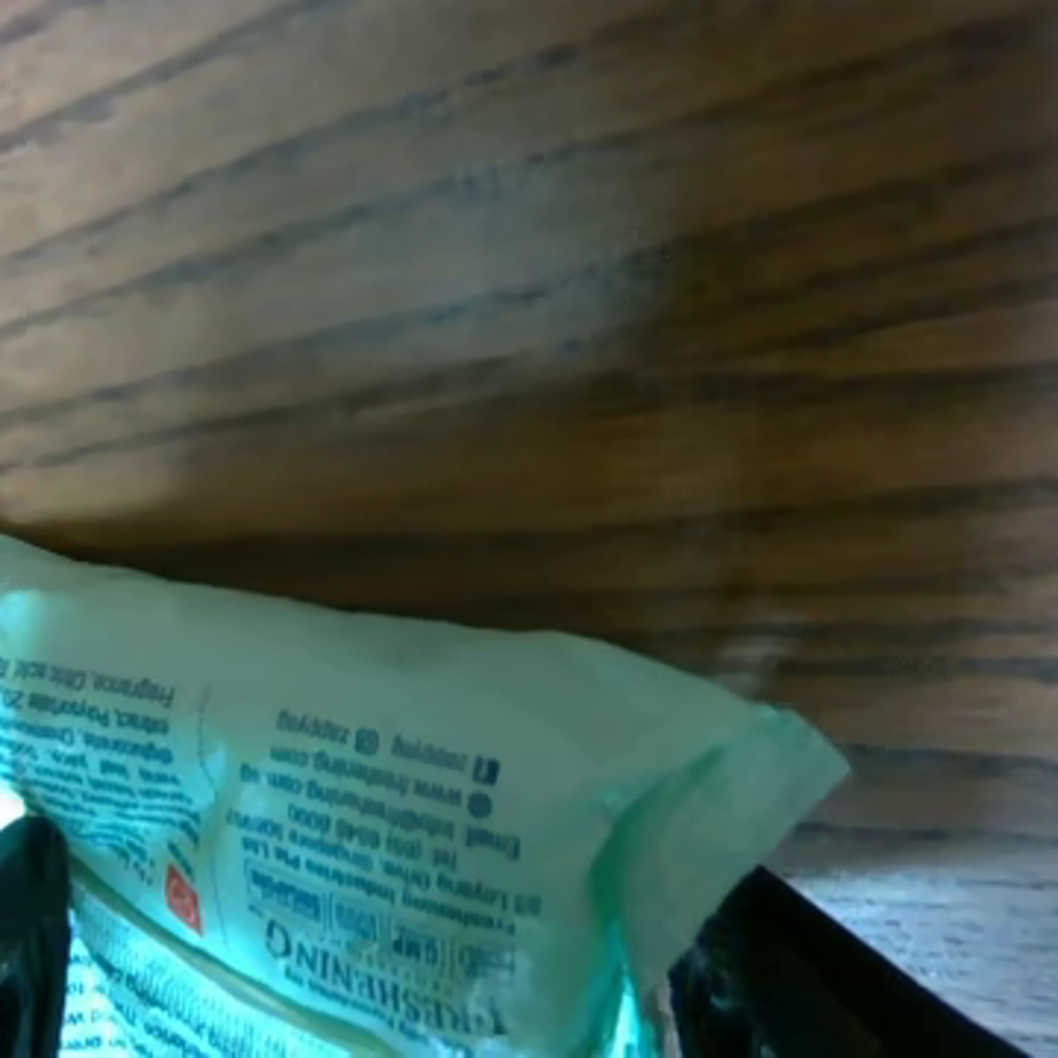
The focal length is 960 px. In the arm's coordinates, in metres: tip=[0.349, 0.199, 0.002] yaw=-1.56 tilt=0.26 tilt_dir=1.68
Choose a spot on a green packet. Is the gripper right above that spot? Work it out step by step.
Green packet: at (195, 736)
Spot straight below the gripper: (388, 874)
Error right in the picture ≈ -0.016 m
Error up in the picture ≈ 0.020 m
Picture right, in the arm's axes = (cos(yaw), sin(yaw)) = (cos(-1.56), sin(-1.56)) = (0.011, -1.000)
Picture up, in the arm's axes = (-sin(yaw), cos(yaw)) = (1.000, 0.011)
Move = error right × picture right + error up × picture up = -0.016 × (0.011, -1.000) + 0.020 × (1.000, 0.011) = (0.020, 0.016) m
Target = tip + move = (0.349, 0.199) + (0.020, 0.016) = (0.369, 0.215) m
Distance to move = √(0.020² + 0.016²) = 0.026 m
Lined up (within 0.02 m)? 0.026 ≥ 0.02, so no
